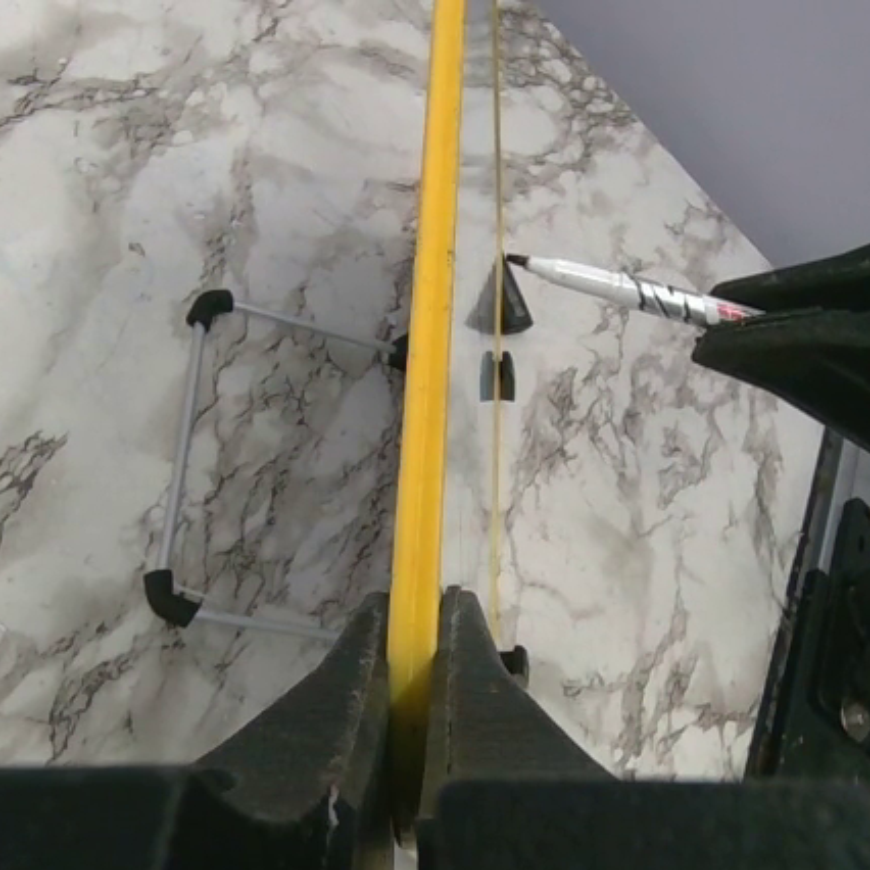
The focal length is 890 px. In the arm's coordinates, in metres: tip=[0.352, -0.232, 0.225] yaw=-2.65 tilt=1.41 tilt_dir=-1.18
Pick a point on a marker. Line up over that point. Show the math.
Marker: at (656, 297)
Spot straight below the gripper: (111, 807)
Gap right in the picture ≈ 0.091 m
Gap up in the picture ≈ 0.130 m
Picture right, in the arm's axes = (cos(yaw), sin(yaw)) = (cos(-2.65), sin(-2.65)) = (-0.882, -0.472)
Picture up, in the arm's axes = (-sin(yaw), cos(yaw)) = (0.472, -0.882)
Move = gap right * picture right + gap up * picture up = 0.091 * (-0.882, -0.472) + 0.130 * (0.472, -0.882) = (-0.019, -0.158) m
New position = tip + move = (0.352, -0.232) + (-0.019, -0.158) = (0.333, -0.390) m
Length of the move = sqrt((-0.019)^2 + (-0.158)^2) = 0.159 m
Lined up already (within 0.02 m)? 0.159 >= 0.02, so no
